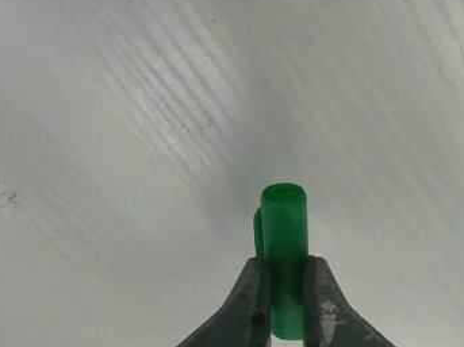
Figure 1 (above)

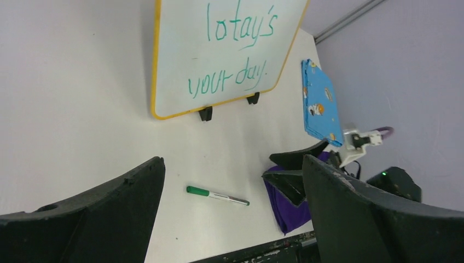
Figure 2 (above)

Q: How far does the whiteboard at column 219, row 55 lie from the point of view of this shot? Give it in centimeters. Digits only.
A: 40.8
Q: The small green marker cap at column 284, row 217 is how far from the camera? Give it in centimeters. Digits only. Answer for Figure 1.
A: 13.4
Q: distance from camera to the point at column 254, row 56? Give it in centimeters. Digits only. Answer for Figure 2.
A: 47.9
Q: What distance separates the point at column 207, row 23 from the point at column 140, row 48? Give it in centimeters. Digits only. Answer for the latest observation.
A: 16.5
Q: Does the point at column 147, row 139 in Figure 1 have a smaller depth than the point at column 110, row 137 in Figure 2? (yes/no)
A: yes
